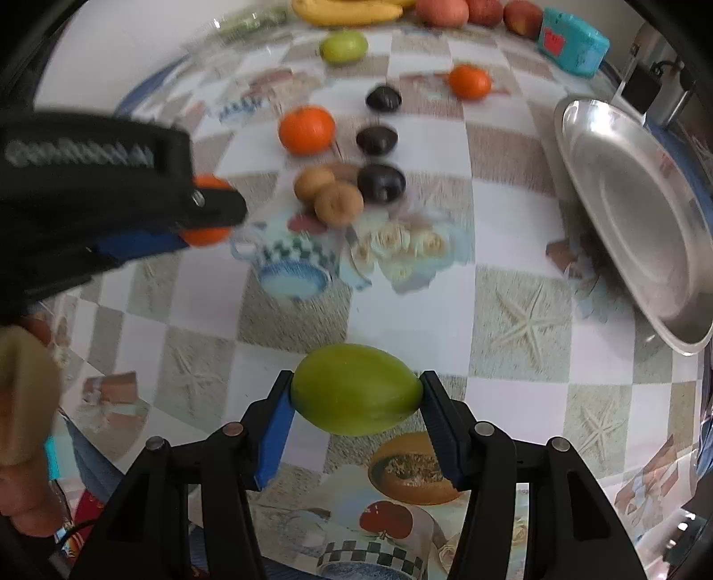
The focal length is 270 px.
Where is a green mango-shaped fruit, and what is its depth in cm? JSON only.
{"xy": [355, 388], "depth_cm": 9.5}
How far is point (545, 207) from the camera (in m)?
0.141
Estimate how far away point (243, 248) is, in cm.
16.5
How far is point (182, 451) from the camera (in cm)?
6.5
